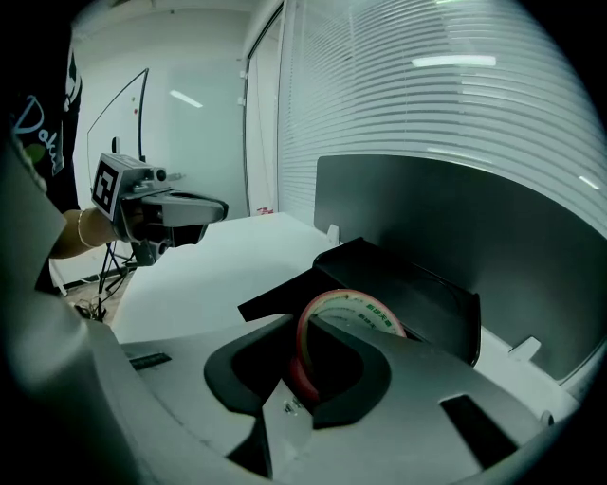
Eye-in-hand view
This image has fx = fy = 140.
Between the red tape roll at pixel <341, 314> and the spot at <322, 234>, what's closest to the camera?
red tape roll at pixel <341, 314>
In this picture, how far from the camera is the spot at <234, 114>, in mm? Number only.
1089
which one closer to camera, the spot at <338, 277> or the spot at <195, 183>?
spot at <338, 277>
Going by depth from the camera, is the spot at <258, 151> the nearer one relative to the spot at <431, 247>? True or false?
False.
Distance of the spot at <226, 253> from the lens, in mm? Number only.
371
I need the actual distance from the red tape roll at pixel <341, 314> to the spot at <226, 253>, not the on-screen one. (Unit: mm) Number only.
354
